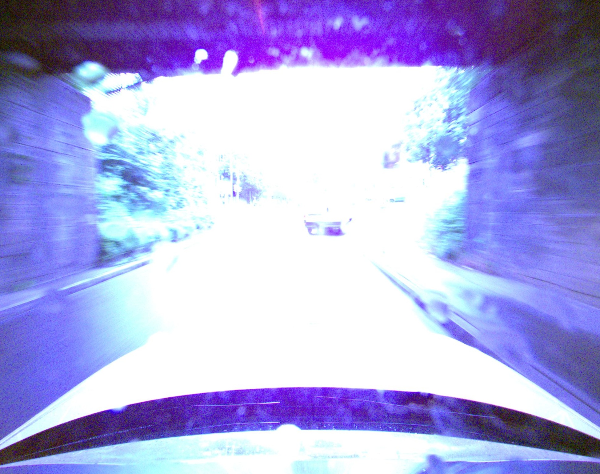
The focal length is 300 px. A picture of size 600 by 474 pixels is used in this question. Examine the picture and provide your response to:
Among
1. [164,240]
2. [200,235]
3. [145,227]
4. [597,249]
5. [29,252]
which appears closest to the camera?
[597,249]

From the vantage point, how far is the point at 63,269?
6071mm

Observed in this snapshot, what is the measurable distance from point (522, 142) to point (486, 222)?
168 centimetres

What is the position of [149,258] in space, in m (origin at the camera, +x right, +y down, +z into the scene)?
(-4.14, 0.53, 8.24)

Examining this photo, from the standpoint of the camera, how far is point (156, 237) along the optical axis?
379 inches

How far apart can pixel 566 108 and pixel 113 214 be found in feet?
34.5

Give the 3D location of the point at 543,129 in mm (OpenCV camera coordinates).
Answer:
(3858, -1696, 4623)

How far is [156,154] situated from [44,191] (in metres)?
8.91

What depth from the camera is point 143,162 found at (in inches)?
428

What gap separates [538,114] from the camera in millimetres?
4680

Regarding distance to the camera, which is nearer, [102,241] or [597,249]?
[597,249]

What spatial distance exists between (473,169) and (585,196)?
9.07ft

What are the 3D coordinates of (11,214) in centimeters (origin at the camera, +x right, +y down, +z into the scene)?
(-487, -40, 496)

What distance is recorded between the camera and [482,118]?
20.4ft

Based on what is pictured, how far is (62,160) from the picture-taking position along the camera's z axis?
6.01 m

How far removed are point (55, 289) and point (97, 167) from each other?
327 cm

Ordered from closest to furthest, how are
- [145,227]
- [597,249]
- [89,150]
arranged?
1. [597,249]
2. [89,150]
3. [145,227]

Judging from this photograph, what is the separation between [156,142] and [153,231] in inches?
269

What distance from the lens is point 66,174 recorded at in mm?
6096

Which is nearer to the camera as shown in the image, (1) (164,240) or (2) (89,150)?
(2) (89,150)

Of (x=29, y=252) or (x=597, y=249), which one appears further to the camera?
(x=29, y=252)

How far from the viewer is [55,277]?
590cm

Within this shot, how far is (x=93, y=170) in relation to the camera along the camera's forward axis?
691cm
